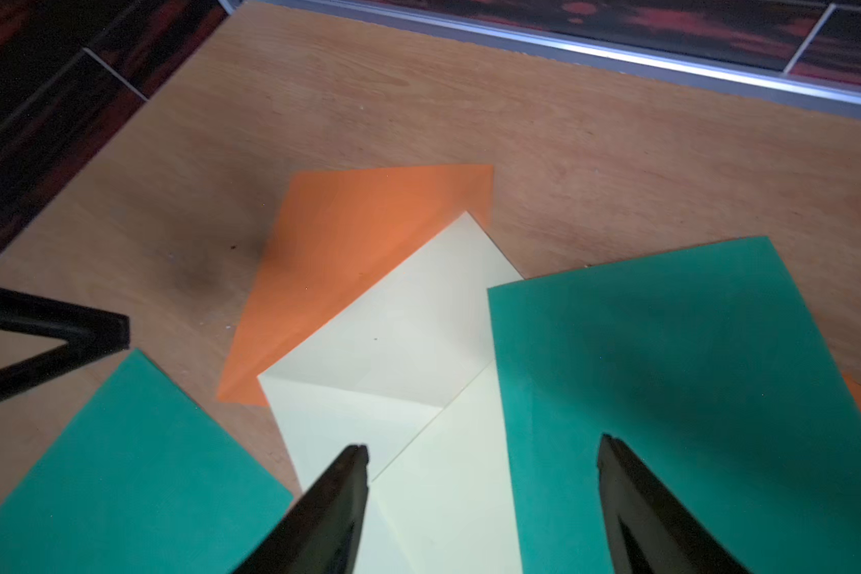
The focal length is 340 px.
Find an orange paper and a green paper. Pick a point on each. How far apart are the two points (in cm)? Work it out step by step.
Orange paper: at (358, 218), depth: about 28.8 cm
Green paper: at (670, 352), depth: about 20.8 cm
Gap in the image plane: about 23.3 cm
Depth gap = 28.8 - 20.8 = 8.0 cm
Straight-line distance = sqrt(gap in the image plane^2 + depth gap^2) = sqrt(23.3^2 + 8.0^2) = 24.6 cm
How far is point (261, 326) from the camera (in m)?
0.263
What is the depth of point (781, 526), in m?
0.169
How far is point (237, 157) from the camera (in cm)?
34.4
